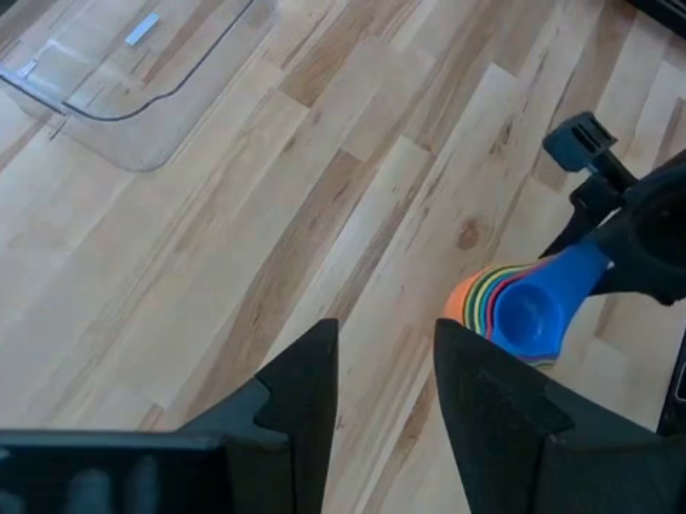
1. which direction should the robot hand go, and how much, to face the basket located at (105, 72) straight on
236 mm left, 75 mm up
2. Would the basket located at (105, 72) remain out ahead of the end effector after it moves 200 mm forward?
yep
